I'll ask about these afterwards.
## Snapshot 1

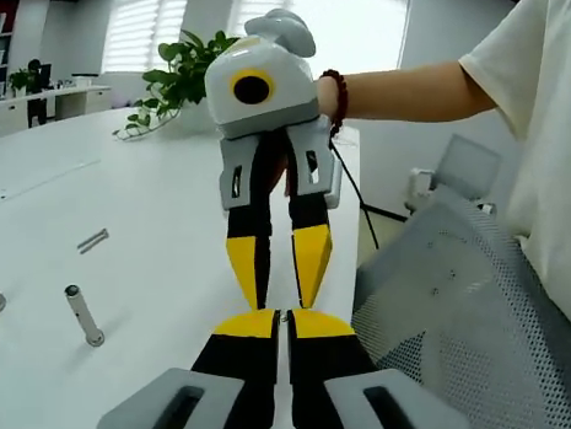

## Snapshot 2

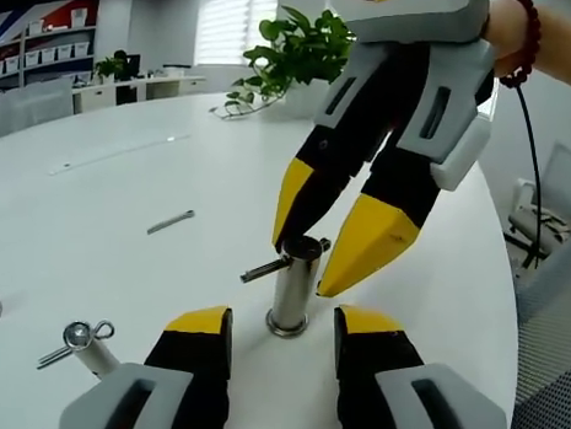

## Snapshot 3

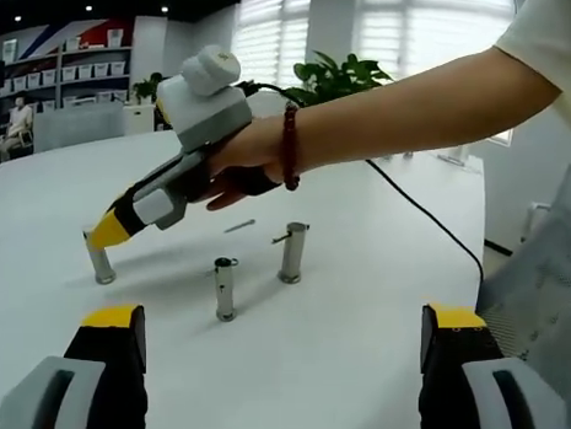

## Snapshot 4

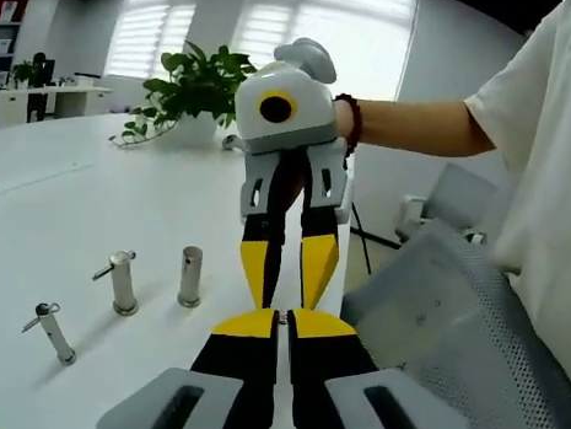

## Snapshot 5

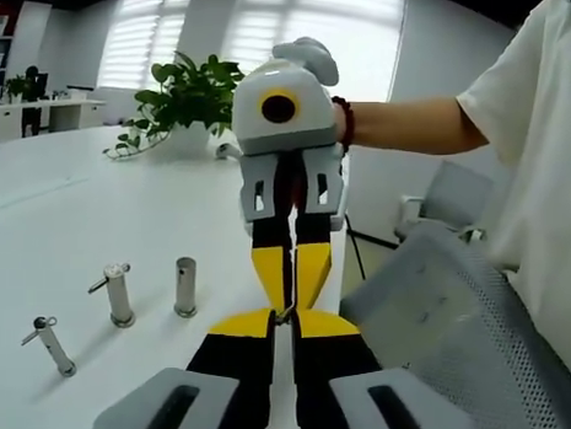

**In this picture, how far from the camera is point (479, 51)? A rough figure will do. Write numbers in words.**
One hundred fifty-four centimetres.

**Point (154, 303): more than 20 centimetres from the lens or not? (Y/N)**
Y.

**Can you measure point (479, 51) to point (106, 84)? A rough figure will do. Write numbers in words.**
Four hundred eighty-two centimetres.

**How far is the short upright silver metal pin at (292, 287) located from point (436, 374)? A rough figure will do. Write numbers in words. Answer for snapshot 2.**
Eight centimetres.

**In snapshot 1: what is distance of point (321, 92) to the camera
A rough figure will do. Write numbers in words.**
Twenty-two centimetres.

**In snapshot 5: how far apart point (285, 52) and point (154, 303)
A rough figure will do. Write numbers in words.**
Twenty-seven centimetres.

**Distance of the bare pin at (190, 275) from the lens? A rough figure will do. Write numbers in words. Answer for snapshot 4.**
Twenty-three centimetres.

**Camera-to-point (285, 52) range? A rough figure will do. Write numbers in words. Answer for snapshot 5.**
Seventeen centimetres.

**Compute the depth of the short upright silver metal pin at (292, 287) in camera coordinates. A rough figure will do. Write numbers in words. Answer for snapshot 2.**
Twelve centimetres.

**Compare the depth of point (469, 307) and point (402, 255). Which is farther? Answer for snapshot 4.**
Point (402, 255).

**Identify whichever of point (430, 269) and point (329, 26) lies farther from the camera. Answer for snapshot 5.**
Point (329, 26).

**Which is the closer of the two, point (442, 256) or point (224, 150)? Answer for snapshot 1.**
Point (224, 150).

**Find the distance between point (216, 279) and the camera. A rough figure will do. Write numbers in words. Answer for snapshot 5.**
Thirty-two centimetres.

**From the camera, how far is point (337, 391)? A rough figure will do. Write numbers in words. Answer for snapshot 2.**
Twelve centimetres.

